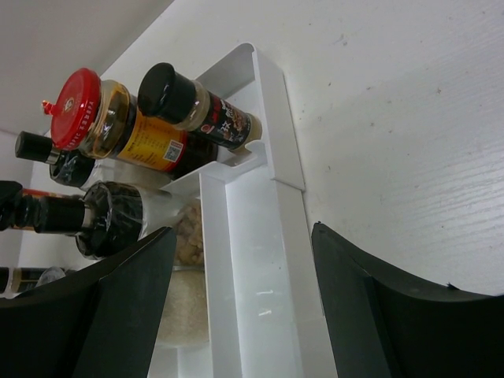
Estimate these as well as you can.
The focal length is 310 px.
fingertip-to-red-lidded jar located at <98, 121> distance:
0.153 m
